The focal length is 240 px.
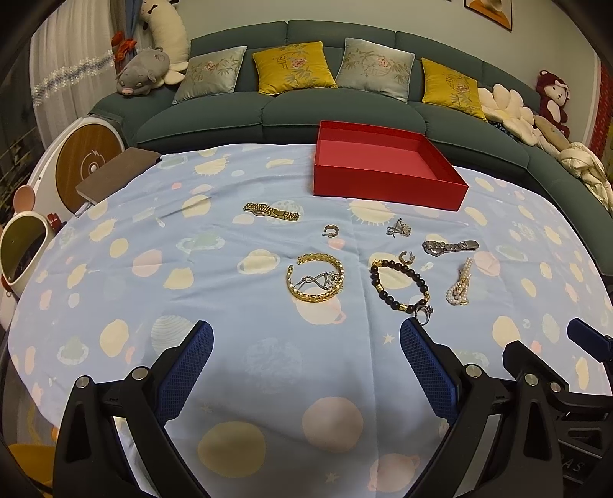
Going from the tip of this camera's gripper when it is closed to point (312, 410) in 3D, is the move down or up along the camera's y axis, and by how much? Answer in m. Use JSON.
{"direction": "down", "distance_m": 0.081}

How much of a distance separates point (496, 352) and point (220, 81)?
58.82 inches

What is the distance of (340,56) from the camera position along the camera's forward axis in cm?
102.0

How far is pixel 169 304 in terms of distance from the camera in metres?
0.19

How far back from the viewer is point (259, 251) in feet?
0.85

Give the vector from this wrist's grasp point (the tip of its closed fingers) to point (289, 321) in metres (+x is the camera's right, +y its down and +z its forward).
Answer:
(-0.016, 0.022, 0.075)

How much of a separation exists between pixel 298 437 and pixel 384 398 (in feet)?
0.24

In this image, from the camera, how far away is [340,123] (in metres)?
0.45

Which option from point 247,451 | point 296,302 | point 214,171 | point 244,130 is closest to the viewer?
point 247,451

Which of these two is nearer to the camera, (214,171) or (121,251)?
(121,251)

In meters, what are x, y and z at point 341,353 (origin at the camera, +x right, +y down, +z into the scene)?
(0.028, 0.080, 0.185)

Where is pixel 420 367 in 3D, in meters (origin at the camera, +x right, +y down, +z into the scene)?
(0.048, 0.047, 0.086)

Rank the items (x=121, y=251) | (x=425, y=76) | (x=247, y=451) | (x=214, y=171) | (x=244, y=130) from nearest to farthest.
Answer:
(x=247, y=451)
(x=121, y=251)
(x=214, y=171)
(x=244, y=130)
(x=425, y=76)

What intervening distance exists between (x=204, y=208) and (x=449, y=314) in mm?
338

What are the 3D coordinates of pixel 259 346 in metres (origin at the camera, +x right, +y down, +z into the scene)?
(-0.040, 0.075, 0.188)

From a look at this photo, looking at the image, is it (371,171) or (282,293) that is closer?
(282,293)

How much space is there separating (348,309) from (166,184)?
388mm

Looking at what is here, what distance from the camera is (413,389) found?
0.16 metres

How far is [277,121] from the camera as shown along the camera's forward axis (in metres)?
0.85

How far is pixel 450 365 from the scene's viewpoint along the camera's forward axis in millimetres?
70

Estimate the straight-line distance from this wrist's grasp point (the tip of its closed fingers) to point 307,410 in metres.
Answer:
0.08

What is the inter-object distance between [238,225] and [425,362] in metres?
0.26

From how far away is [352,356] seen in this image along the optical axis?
0.18m

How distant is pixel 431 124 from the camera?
0.81 meters

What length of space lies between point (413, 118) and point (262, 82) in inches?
31.01

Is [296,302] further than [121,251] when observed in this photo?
No

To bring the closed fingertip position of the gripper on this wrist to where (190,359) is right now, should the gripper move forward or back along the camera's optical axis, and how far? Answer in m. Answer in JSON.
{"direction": "back", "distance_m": 0.045}
